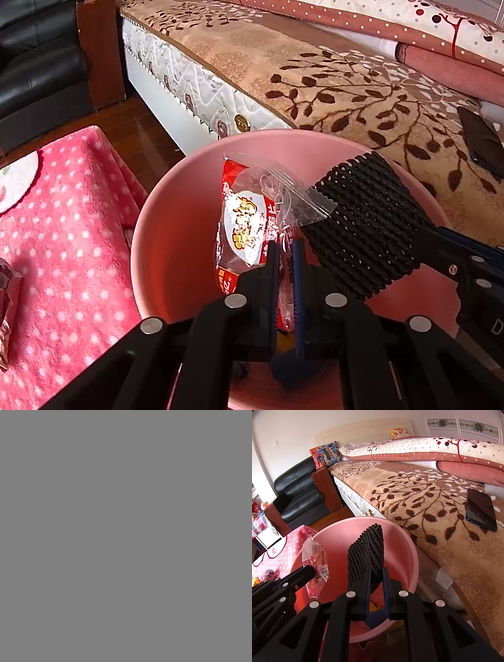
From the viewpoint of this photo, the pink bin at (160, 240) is 177mm away.
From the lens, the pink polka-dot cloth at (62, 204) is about 206mm away.
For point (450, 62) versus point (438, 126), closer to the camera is point (438, 126).
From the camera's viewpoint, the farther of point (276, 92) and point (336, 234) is point (276, 92).
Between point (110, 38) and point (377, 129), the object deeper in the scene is point (110, 38).
